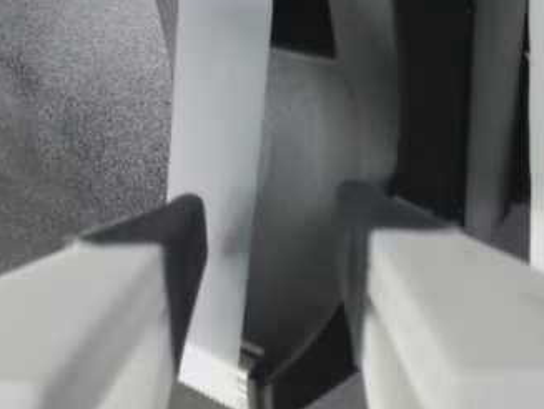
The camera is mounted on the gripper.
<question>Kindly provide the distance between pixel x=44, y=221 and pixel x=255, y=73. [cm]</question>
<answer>18.0</answer>
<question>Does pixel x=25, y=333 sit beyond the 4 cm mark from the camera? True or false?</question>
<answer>True.</answer>
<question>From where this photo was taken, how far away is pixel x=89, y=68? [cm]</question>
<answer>27.1</answer>
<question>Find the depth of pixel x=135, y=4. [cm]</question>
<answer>24.8</answer>
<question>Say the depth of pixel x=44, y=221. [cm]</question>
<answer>32.2</answer>
